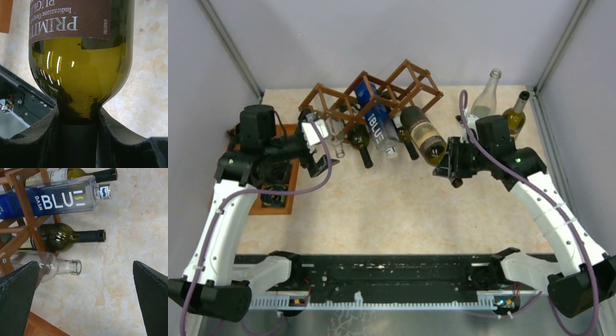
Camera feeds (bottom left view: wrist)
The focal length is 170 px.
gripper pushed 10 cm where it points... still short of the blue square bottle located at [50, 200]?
yes
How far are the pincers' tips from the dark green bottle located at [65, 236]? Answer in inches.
roughly 9.7 in
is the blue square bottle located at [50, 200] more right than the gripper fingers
no
